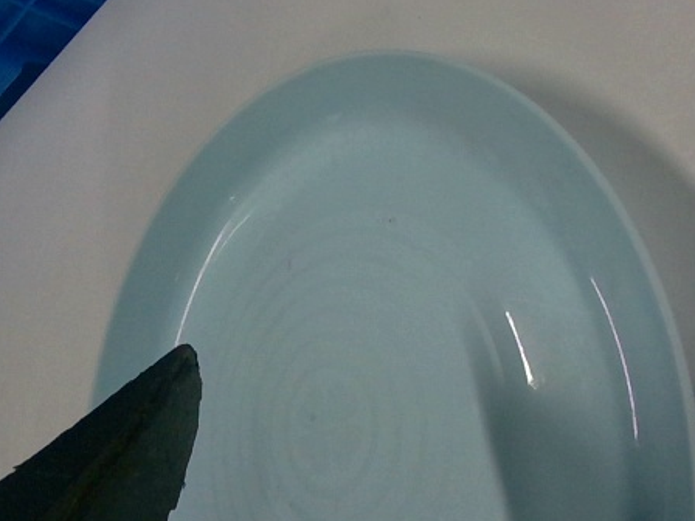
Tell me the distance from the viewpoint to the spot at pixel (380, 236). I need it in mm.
About 157mm.
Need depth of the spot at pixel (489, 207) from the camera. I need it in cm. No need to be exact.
About 14cm.
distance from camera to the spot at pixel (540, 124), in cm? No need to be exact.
About 13cm.
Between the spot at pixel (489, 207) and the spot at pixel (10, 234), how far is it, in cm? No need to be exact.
About 31cm.
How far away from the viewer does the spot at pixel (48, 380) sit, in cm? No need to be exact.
About 28cm.
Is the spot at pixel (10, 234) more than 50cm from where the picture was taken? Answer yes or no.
No.
